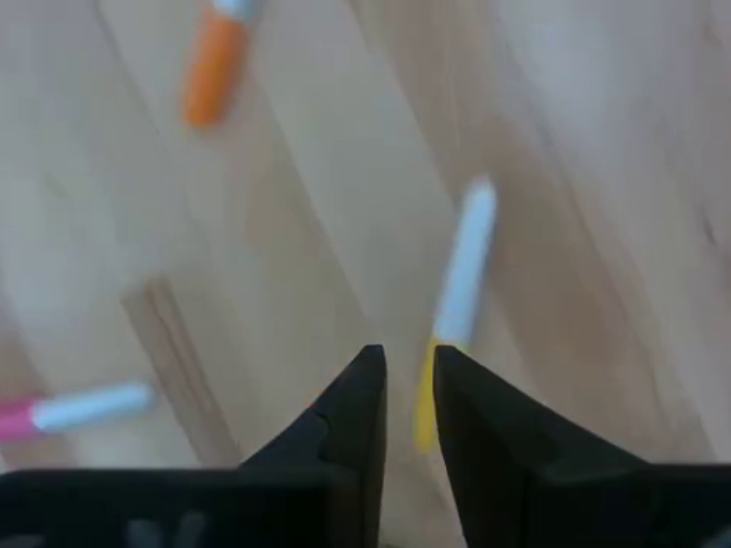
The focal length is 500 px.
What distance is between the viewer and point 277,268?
175 mm

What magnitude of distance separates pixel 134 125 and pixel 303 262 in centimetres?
8.1

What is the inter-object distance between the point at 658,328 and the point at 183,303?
0.162 m

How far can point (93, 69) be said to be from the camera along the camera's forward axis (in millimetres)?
182

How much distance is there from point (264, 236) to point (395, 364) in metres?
0.064

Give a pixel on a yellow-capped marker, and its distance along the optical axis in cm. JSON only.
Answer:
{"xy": [456, 302], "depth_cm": 16.4}

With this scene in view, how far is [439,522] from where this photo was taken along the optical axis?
0.570 feet

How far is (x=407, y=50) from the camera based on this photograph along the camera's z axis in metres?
0.159

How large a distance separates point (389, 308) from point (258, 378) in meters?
0.056

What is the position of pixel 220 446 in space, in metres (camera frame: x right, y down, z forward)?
(-0.056, 0.066, 0.188)

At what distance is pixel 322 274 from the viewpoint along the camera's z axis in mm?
172

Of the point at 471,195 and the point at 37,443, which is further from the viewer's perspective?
the point at 37,443

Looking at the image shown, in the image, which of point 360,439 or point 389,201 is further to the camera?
point 389,201

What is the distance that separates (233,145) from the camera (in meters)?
0.174

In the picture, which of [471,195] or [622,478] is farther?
[471,195]

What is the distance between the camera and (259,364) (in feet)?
0.593

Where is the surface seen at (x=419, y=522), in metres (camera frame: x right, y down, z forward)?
(0.019, 0.089, 0.175)

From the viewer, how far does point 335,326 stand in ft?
0.569
